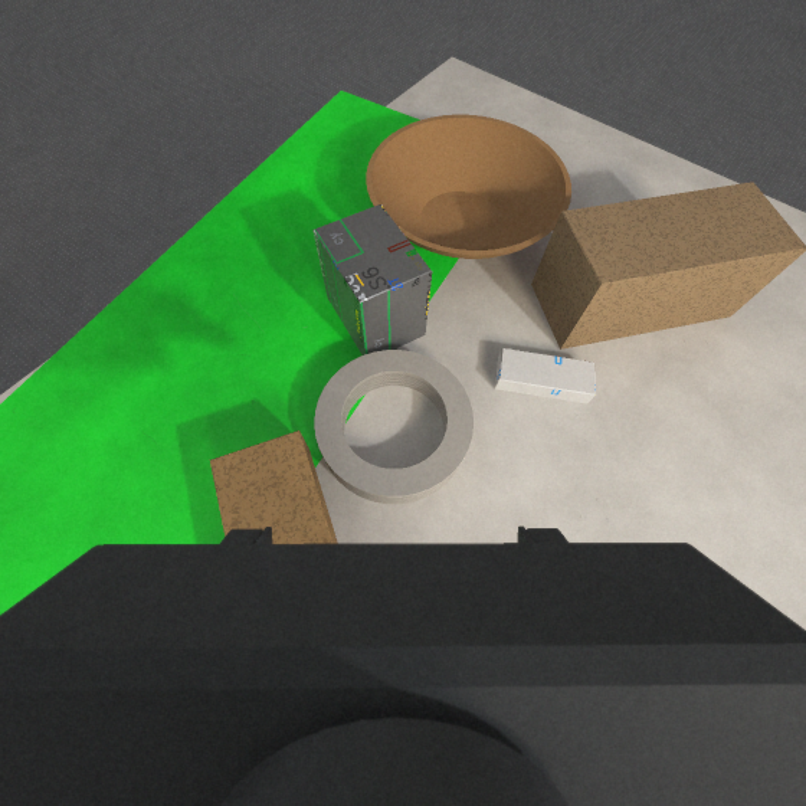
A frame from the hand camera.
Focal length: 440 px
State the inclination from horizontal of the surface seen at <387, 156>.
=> 54 deg
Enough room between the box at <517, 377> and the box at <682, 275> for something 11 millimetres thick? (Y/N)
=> Y
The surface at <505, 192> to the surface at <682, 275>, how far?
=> 190 millimetres
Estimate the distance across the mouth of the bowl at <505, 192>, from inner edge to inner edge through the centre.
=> 167 millimetres
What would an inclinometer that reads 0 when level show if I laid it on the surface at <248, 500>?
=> 0 deg
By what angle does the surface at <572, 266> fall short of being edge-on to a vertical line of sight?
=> 0 deg
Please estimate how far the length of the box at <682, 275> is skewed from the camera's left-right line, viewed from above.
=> 13 deg
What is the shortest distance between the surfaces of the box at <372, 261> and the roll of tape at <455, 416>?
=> 7 millimetres
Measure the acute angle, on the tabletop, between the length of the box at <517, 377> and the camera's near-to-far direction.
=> 82 deg
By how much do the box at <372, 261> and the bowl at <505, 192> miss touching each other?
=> 8 millimetres
